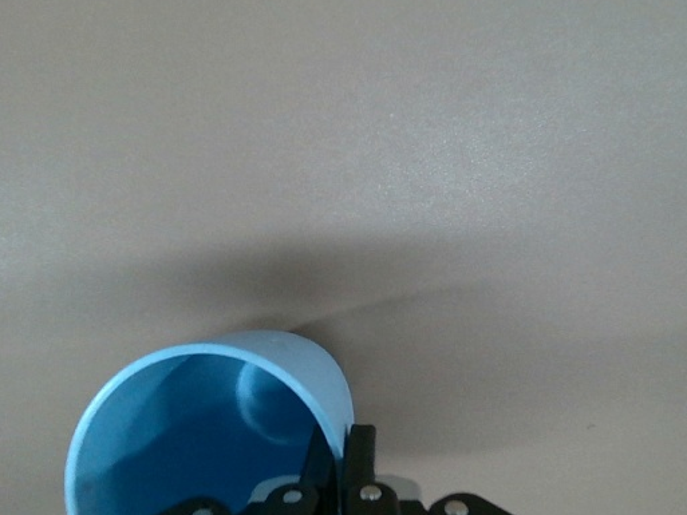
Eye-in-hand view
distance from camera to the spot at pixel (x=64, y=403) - 255mm
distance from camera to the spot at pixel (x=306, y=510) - 113mm
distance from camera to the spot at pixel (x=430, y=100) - 227mm
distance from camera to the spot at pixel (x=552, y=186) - 225mm
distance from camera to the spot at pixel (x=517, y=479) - 237mm
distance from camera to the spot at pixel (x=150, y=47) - 237mm
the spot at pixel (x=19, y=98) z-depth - 244mm
